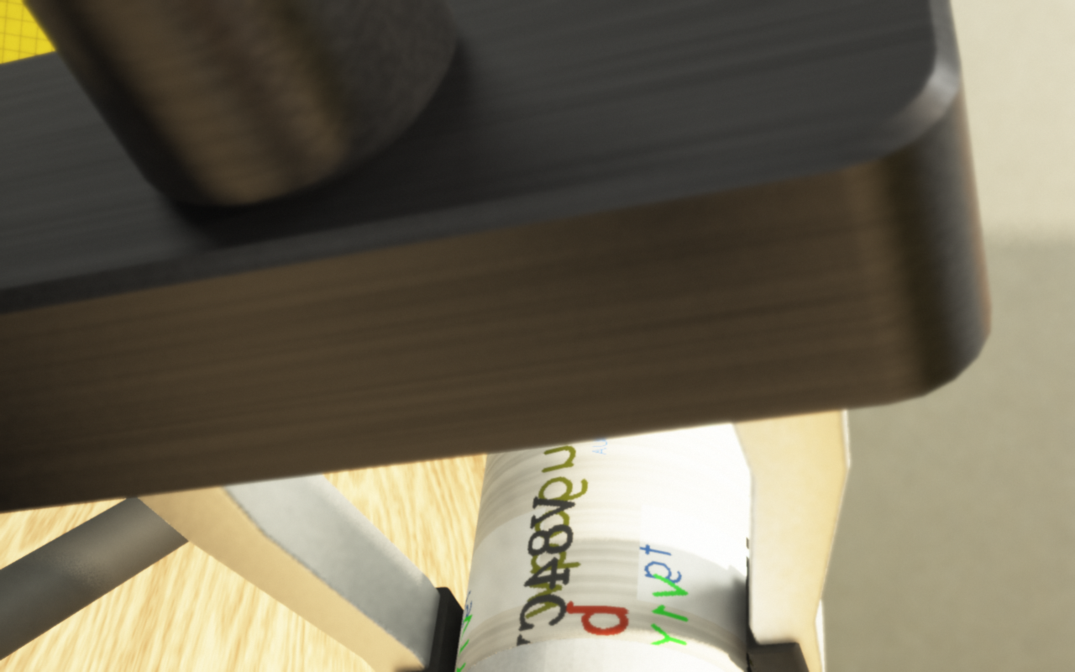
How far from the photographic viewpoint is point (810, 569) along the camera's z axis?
22.7cm

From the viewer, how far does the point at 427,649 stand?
0.878ft

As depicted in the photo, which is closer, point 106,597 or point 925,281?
point 925,281

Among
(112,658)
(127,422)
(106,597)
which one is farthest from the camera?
(106,597)

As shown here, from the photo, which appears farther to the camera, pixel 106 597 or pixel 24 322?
pixel 106 597

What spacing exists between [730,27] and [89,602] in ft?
1.039

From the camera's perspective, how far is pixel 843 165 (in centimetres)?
14.0

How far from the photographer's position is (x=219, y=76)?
0.146 metres

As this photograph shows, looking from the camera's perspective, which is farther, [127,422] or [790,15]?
[127,422]

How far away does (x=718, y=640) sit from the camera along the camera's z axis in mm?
250

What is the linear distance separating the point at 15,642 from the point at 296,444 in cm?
24.0

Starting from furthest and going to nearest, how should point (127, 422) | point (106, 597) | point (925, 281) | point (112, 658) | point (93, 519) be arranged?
point (106, 597) > point (112, 658) > point (93, 519) > point (127, 422) > point (925, 281)

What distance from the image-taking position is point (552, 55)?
6.49 inches

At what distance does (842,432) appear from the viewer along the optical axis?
19.8 centimetres

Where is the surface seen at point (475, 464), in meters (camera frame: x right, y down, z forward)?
(-0.038, 0.080, 0.870)

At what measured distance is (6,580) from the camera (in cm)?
38.8

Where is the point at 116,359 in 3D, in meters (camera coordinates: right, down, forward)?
(-0.052, 0.003, 0.173)

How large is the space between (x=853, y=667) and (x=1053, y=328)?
2.272 ft

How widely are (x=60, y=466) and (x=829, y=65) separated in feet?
0.380

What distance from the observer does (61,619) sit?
401mm

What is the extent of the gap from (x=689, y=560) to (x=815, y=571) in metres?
0.034

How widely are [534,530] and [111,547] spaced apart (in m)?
0.199

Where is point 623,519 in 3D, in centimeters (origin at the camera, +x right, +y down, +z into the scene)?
(1.6, 3.4, 25.9)
